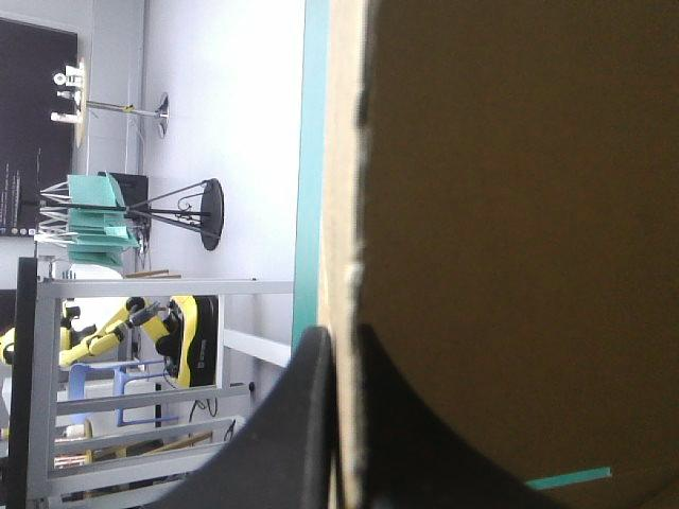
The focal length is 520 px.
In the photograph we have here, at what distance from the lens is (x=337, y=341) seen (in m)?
0.104

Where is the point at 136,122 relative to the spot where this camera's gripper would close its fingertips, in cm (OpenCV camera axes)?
(-160.0, -88.4, 411.6)

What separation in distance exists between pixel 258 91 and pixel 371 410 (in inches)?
99.64

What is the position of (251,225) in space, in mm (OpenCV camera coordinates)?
(-392, -15, 2455)

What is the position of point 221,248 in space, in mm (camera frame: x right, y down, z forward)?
(-597, 106, 2738)

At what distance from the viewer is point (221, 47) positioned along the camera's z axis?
2.924 meters

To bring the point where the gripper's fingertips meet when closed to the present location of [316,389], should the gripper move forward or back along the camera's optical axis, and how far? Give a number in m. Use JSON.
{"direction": "back", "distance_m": 0.032}

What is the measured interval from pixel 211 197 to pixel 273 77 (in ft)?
2.673

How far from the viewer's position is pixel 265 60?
8.038 feet

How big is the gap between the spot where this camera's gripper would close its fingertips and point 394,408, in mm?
39

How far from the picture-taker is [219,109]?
2.891 m

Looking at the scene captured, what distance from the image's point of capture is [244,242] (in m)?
2.508

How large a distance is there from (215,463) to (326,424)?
2.0cm

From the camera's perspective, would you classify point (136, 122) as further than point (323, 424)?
Yes

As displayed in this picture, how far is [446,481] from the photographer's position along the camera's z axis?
0.205ft

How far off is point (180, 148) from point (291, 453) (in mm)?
3526

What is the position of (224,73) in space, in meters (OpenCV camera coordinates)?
(-0.606, -0.845, 2.869)

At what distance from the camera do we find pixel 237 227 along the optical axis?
8.498 ft

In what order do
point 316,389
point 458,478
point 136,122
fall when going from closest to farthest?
1. point 458,478
2. point 316,389
3. point 136,122

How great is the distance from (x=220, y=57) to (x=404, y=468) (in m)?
3.096

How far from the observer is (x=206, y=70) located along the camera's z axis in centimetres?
311.3

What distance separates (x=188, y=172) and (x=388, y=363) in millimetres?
3312

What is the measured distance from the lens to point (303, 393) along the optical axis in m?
0.087

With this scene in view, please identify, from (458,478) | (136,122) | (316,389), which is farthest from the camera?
(136,122)

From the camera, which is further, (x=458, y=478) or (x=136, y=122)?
(x=136, y=122)

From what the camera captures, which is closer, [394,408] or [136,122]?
[394,408]
